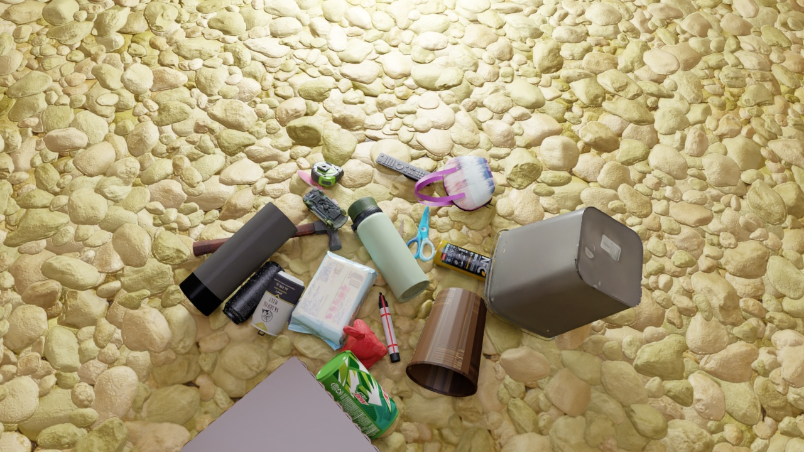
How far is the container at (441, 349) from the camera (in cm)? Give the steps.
Opposite edges: (453, 287), (439, 393)
Actual size parallel to the image plane ~ 20.2 cm
Size in the image = sqrt((453 - 439)**2 + (393 - 287)**2) = 107 px
Focal length ~ 580 px
Distance = focal length * actual size / size in the image = 580 * 20.2 / 107 = 109.5 cm
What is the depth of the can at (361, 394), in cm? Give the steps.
Opposite edges: (329, 360), (389, 428)
Actual size parallel to the image plane ~ 16.0 cm
Size in the image = sqrt((389 - 329)**2 + (428 - 360)**2) = 91 px
Distance = focal length * actual size / size in the image = 580 * 16.0 / 91 = 102.0 cm
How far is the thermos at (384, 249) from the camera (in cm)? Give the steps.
Opposite edges: (356, 201), (417, 295)
Actual size parallel to the image plane ~ 23.3 cm
Size in the image = sqrt((417 - 356)**2 + (295 - 201)**2) = 112 px
Distance = focal length * actual size / size in the image = 580 * 23.3 / 112 = 120.7 cm
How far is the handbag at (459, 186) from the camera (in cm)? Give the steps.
Opposite edges: (414, 185), (495, 185)
Actual size parallel to the image plane ~ 17.8 cm
Size in the image = 495 - 414 = 81 px
Distance = focal length * actual size / size in the image = 580 * 17.8 / 81 = 127.5 cm
